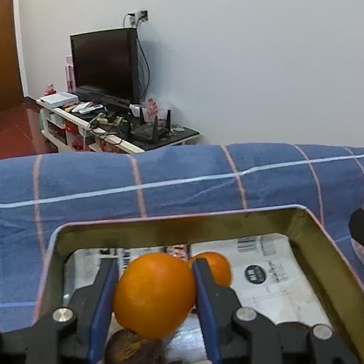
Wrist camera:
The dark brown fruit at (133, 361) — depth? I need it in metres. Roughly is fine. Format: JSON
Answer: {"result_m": 0.11}
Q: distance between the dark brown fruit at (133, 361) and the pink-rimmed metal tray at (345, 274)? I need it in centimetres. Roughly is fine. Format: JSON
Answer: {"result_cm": 15}
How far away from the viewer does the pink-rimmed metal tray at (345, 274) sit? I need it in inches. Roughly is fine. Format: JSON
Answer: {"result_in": 6}
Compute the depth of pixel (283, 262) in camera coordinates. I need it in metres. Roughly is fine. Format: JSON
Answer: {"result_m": 0.21}
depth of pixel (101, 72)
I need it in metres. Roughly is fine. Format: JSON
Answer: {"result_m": 1.50}
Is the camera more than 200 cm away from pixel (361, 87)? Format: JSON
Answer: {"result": false}
